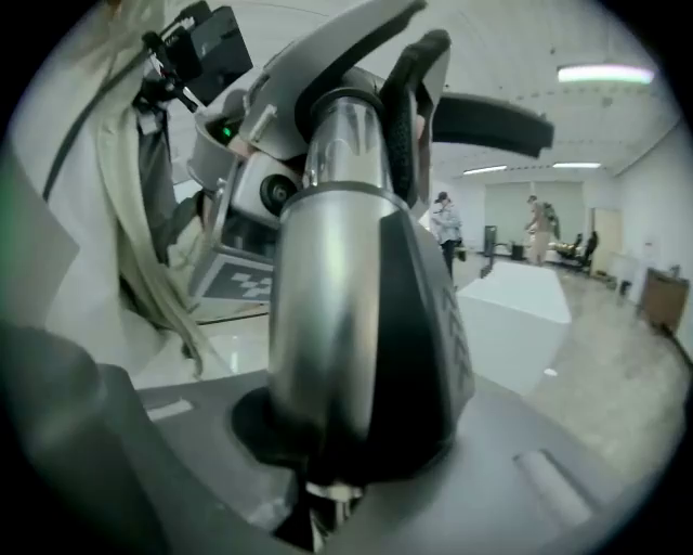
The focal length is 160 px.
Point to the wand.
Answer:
(338,292)

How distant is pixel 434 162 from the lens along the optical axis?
11.887 ft
